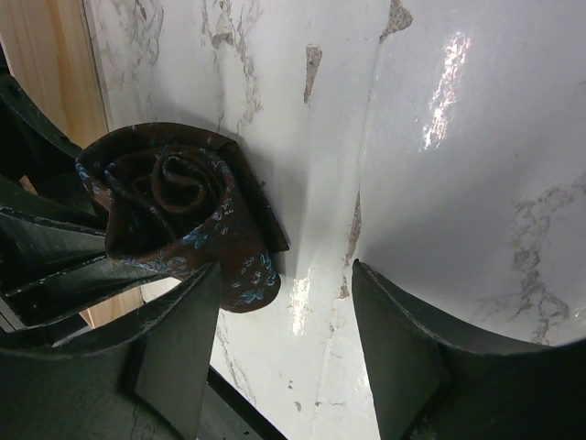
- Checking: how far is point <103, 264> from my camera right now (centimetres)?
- Roughly 17.8cm from the viewpoint.
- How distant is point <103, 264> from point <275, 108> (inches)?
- Close to 4.5in.
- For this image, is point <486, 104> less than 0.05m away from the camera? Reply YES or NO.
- NO
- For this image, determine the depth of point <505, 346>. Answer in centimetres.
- I'd say 6.5cm.
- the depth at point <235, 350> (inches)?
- 10.3in, roughly.
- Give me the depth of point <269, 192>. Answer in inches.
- Its depth is about 6.8in.
